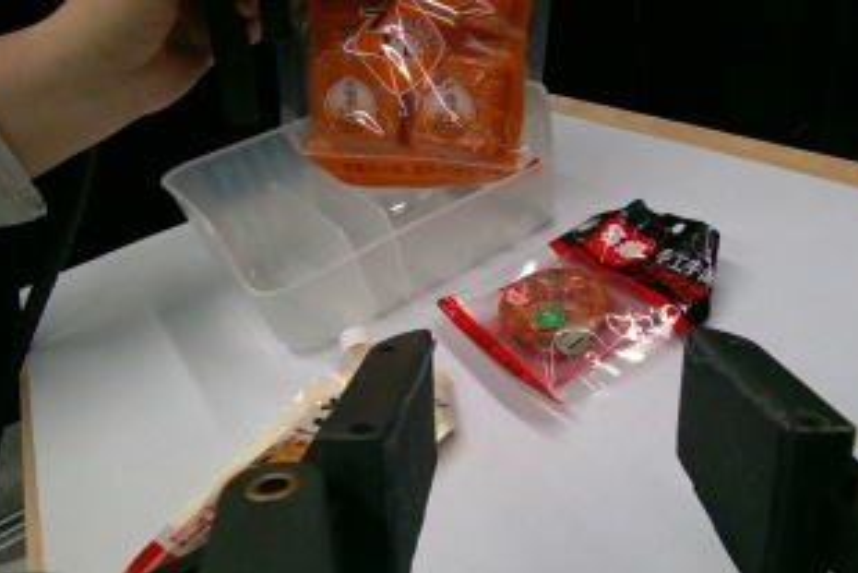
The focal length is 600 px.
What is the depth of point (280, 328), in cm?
34.7
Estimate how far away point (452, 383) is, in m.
0.319
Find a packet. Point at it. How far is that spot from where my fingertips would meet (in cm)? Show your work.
Where the fingertips would meet: pixel (555, 367), depth ≈ 11.2 cm
Packet: pixel (571, 319), depth ≈ 31.2 cm
Forward = object depth - fingertip depth = 31.2 - 11.2 = 20.0 cm
Right of the fingertips ≈ 2.4 cm
Down from the fingertips ≈ -1.3 cm
Distance = √(forward² + right² + down²) = √(20.0² + 2.4² + (-1.3)²) = 20.2 cm
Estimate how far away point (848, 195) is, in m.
0.403
